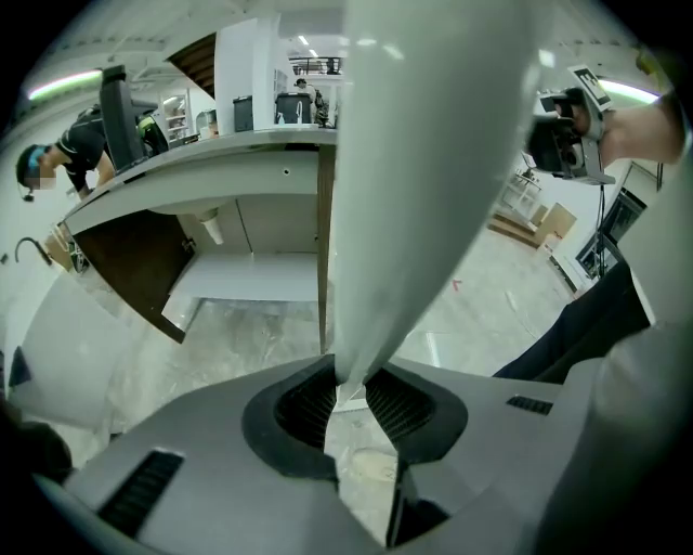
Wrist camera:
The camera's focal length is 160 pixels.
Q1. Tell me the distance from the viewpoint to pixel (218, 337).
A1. 65.4 cm.

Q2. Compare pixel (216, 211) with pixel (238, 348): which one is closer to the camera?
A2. Pixel (216, 211).

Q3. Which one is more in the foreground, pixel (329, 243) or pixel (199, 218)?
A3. Pixel (329, 243).

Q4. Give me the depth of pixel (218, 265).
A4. 68.3 cm.

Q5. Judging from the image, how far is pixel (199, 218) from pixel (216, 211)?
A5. 4.7 cm.

